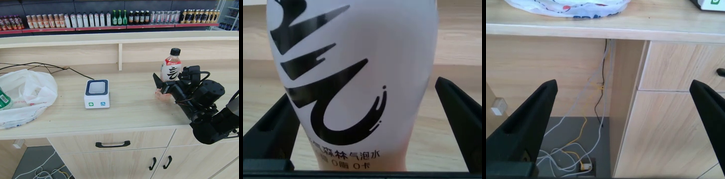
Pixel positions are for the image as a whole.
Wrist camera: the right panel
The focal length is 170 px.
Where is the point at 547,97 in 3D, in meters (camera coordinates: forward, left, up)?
(0.110, 0.037, -0.006)

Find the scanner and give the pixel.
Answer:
(720, 1)

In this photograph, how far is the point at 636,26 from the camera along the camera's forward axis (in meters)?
0.30

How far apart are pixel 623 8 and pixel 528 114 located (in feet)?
1.00

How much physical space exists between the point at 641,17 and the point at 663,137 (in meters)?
0.38

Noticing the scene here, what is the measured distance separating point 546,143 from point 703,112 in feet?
3.77

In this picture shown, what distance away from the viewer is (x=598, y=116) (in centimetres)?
123.7

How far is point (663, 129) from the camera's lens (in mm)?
509

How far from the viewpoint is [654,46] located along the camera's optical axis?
1.047 ft

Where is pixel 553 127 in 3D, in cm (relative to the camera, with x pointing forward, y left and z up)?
(117.4, 35.6, -26.5)

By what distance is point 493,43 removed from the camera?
839mm

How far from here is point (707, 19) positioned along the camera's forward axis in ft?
1.10

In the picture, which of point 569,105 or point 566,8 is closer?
point 566,8

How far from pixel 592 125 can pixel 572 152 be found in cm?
21.4

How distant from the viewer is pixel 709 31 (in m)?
0.31

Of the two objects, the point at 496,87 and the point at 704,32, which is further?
the point at 496,87

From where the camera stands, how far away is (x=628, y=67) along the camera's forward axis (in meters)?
0.48

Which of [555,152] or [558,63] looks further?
[555,152]
